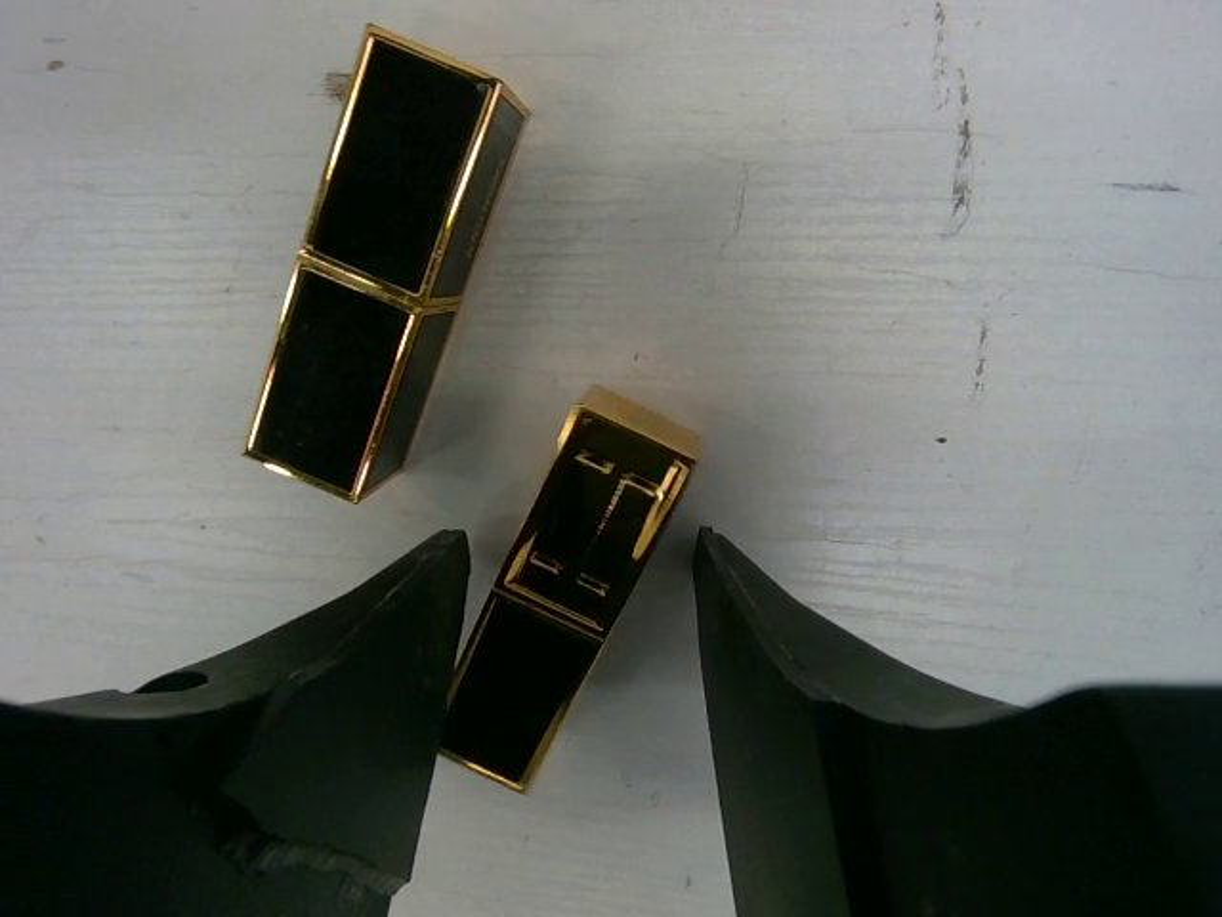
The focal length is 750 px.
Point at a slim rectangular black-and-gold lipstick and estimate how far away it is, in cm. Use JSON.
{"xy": [430, 125], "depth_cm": 11.5}
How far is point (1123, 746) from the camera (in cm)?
3.2
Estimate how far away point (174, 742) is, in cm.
4.9
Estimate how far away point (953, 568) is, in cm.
14.6
